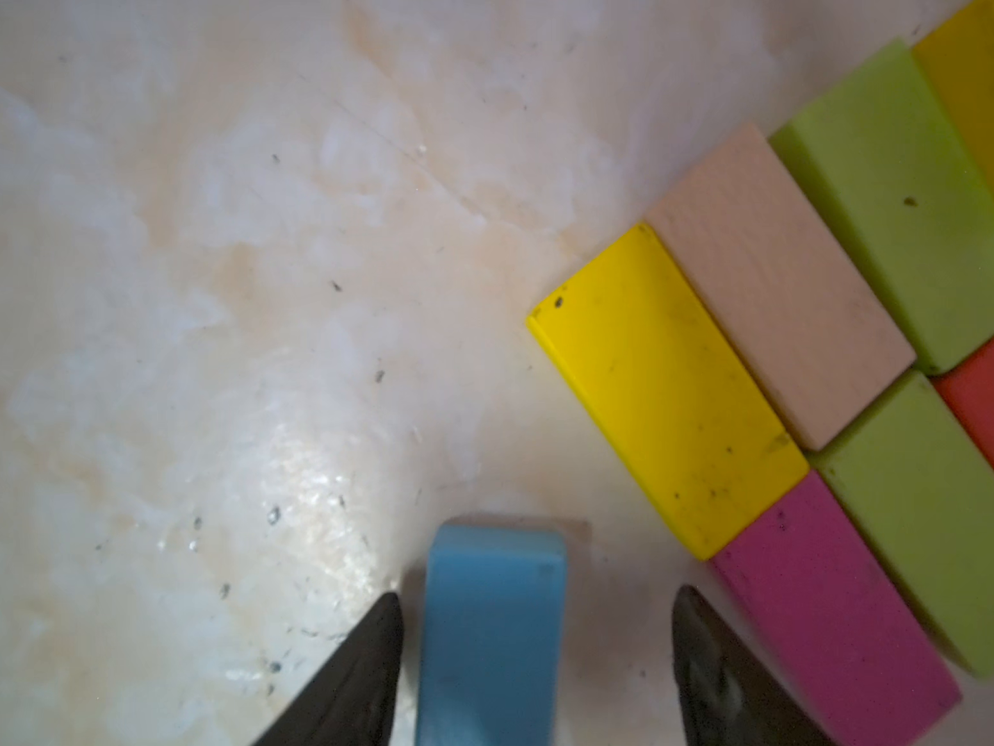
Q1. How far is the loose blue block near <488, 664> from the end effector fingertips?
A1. approximately 13 millimetres

